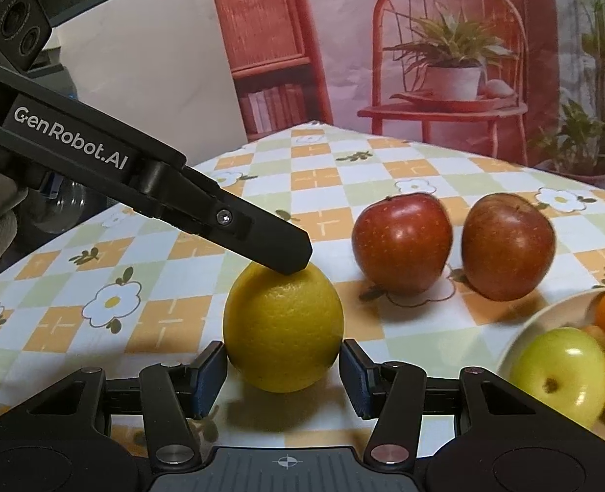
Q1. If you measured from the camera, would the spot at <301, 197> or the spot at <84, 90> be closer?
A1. It's the spot at <301, 197>.

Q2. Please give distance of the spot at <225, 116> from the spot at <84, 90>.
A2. They're about 54.6 centimetres apart.

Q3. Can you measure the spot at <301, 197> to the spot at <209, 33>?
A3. It's about 92.7 centimetres.

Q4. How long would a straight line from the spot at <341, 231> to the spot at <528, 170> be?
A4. Best guess: 25.3 centimetres.

